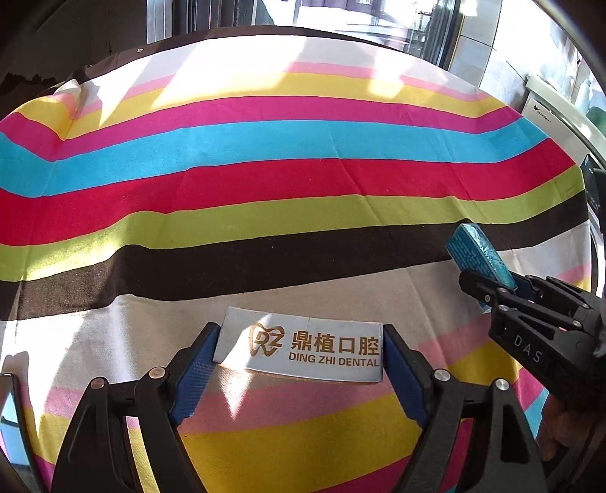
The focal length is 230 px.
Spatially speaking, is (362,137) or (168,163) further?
(362,137)

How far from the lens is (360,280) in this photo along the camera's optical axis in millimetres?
159

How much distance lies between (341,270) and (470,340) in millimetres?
118

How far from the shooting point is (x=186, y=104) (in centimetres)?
22.7

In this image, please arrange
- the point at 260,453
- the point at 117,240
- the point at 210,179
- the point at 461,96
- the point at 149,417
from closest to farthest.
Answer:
the point at 149,417 < the point at 260,453 < the point at 117,240 < the point at 210,179 < the point at 461,96

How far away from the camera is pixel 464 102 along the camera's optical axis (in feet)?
0.94

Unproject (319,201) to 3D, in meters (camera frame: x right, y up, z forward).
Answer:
(0.017, 0.052, 0.204)

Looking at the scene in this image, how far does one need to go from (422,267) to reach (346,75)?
0.29m

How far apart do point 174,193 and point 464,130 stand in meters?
0.45

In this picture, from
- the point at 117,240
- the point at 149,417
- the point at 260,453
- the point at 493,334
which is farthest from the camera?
the point at 117,240

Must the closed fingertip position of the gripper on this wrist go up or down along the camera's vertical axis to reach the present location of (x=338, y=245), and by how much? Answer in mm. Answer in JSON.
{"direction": "up", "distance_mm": 45}

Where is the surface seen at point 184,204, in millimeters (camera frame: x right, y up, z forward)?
(-104, 50, 188)

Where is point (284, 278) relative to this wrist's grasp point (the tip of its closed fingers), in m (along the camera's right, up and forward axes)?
(-0.010, 0.022, 0.024)

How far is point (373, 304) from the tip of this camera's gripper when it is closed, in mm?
53

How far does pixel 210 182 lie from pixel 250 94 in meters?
0.14

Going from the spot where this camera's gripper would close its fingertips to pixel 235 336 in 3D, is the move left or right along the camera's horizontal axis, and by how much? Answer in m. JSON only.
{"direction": "left", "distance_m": 0.030}

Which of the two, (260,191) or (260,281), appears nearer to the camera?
(260,281)

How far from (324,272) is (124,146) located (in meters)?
0.29

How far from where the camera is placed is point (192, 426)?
0.09 m

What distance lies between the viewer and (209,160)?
0.22 meters

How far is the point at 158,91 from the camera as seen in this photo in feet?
0.70

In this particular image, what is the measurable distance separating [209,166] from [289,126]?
108 mm

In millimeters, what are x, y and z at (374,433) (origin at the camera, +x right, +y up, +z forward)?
(42, -96, 99)

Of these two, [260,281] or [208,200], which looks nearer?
[260,281]

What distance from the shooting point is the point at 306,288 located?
0.497 ft

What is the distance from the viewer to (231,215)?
0.18 metres

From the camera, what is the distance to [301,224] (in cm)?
18.6
